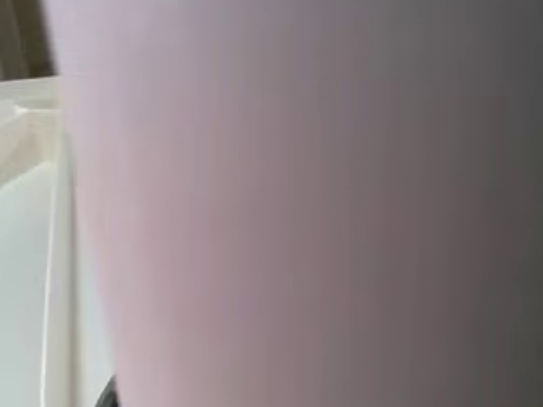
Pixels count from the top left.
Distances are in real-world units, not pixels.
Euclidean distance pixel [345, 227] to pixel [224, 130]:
1.0 cm.
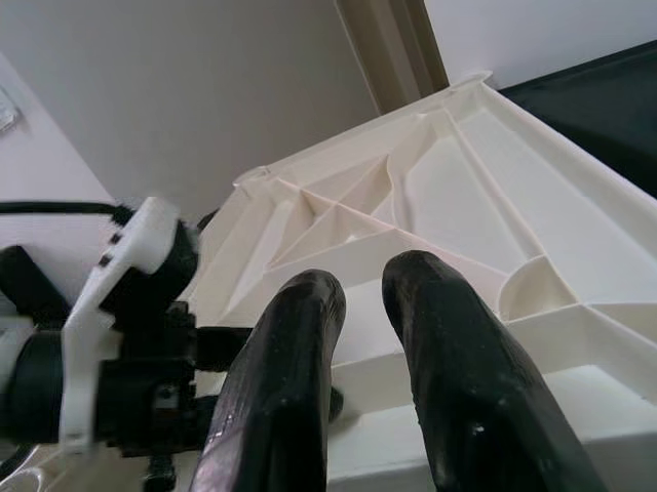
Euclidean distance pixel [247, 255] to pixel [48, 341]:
23.5 cm.
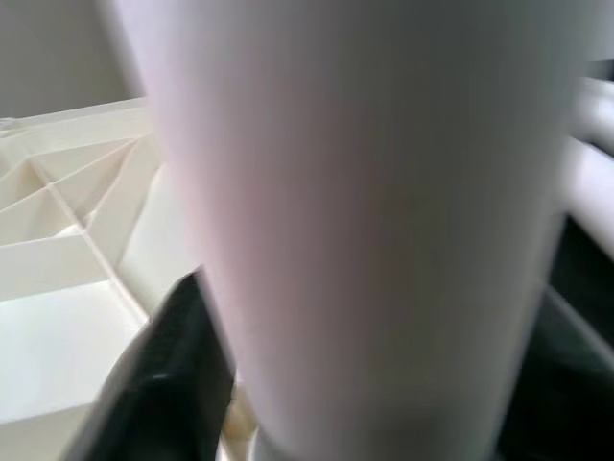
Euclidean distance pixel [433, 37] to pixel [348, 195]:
1.9 cm.
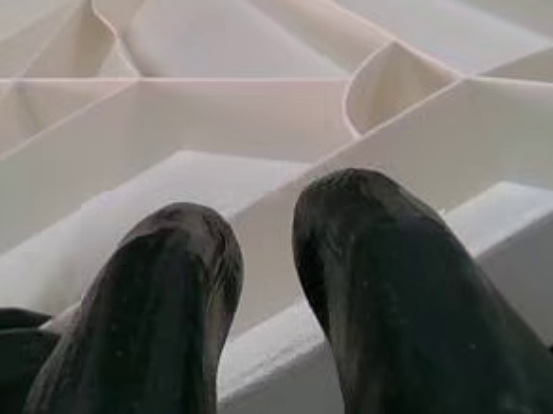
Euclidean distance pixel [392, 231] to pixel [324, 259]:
1.0 cm.
